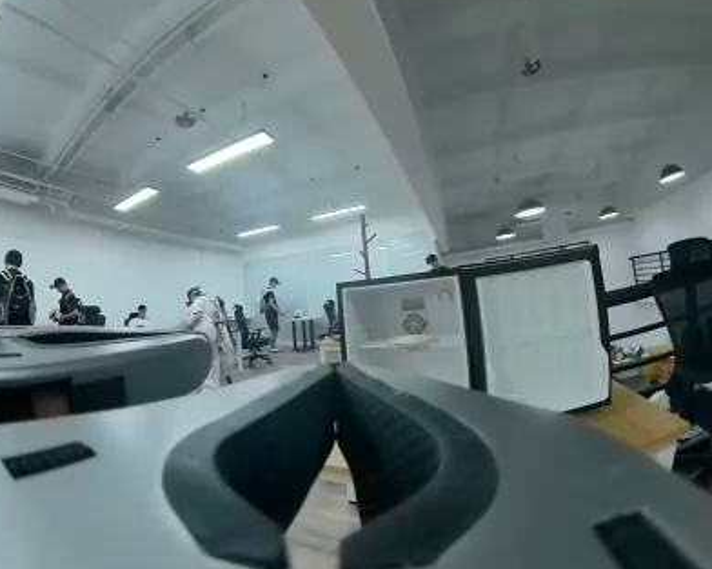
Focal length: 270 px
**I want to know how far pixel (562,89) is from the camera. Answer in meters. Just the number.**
2.72

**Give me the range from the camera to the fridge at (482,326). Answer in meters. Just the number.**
0.69

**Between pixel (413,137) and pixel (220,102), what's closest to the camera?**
pixel (413,137)

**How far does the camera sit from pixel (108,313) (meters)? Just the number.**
4.11

